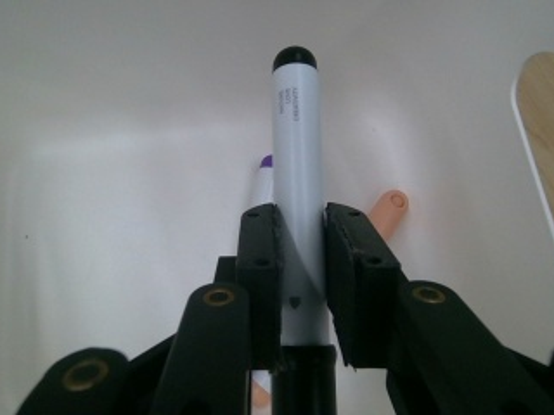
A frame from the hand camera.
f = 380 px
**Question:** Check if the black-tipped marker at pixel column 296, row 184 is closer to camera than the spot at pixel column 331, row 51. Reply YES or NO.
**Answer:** YES

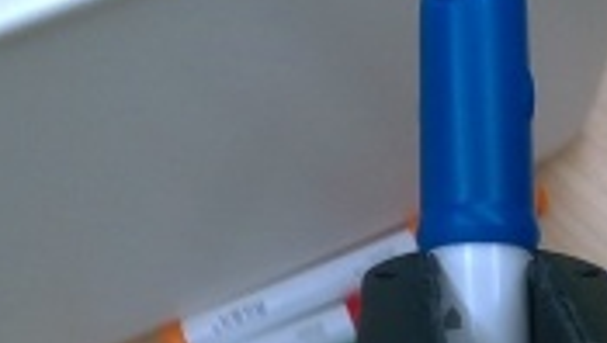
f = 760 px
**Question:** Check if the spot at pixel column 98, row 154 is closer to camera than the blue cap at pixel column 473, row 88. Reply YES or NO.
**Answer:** NO

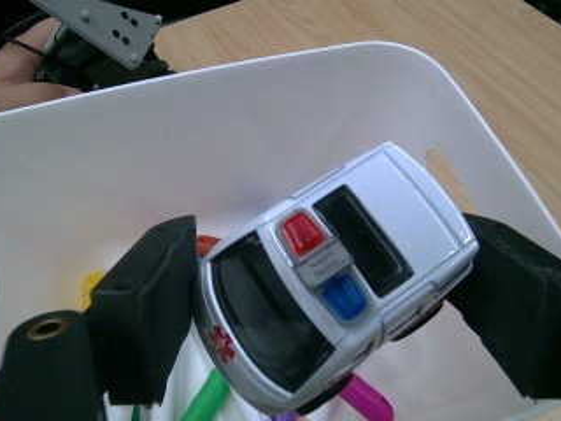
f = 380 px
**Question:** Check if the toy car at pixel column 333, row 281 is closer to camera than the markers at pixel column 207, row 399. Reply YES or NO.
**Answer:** YES

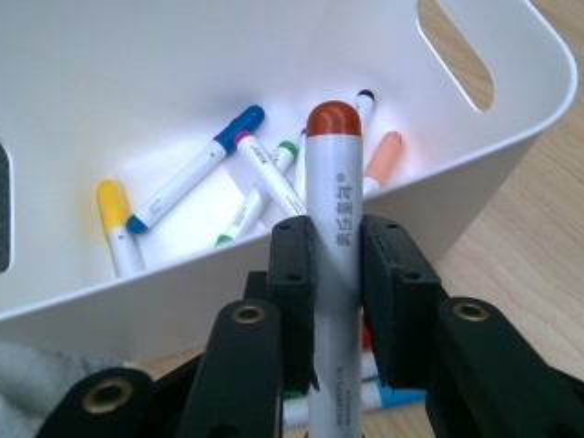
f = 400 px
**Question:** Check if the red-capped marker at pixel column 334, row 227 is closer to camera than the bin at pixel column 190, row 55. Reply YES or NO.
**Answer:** YES

